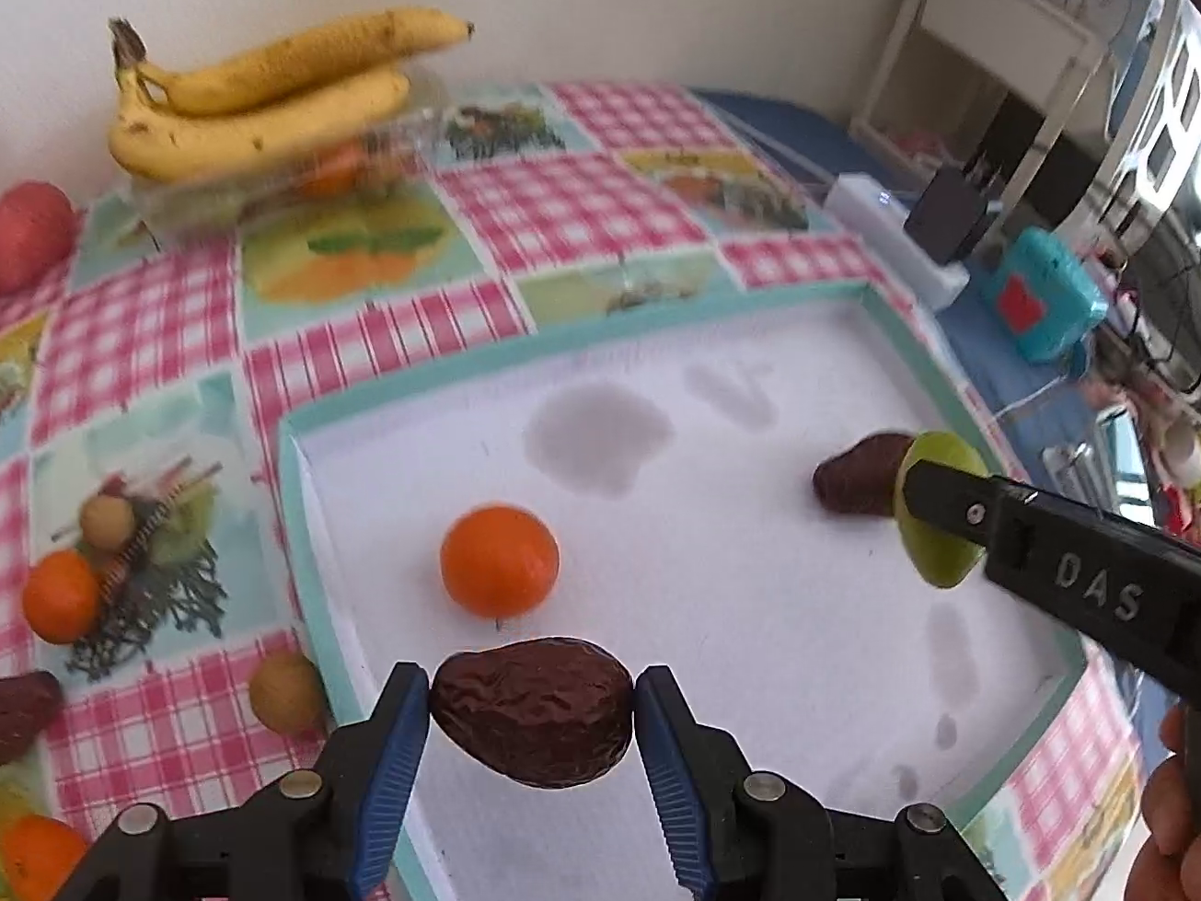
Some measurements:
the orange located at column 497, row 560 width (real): 0.035m
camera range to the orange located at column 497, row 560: 0.161m
